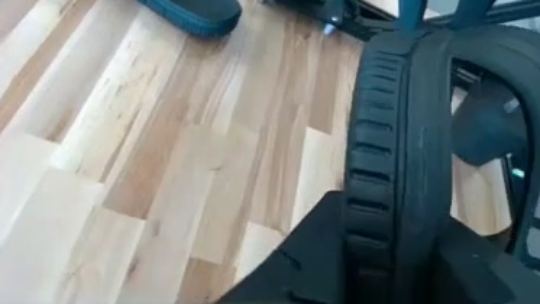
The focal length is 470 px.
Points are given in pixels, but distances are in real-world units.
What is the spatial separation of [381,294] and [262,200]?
406 mm

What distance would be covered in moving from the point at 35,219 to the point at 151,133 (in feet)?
0.416

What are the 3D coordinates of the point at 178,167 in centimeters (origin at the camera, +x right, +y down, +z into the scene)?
(-8.6, 1.4, 47.2)

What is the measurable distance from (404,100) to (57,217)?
381mm

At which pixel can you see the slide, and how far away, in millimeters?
(380, 145), 83 millimeters

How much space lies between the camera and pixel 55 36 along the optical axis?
0.499 m

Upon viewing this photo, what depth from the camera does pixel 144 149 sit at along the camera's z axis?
1.534 ft

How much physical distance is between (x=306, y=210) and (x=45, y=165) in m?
0.243

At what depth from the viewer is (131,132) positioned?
0.474 meters

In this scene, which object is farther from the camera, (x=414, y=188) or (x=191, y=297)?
(x=191, y=297)

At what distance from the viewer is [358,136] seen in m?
0.084

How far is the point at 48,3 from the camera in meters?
0.517

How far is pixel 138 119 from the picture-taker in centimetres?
48.4

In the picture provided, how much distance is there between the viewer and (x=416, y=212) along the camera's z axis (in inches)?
3.10

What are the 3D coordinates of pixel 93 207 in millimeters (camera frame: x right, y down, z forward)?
(-146, 46, 422)

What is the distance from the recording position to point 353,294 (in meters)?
0.082

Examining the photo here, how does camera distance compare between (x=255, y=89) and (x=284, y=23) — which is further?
(x=284, y=23)

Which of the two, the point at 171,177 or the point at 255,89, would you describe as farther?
the point at 255,89
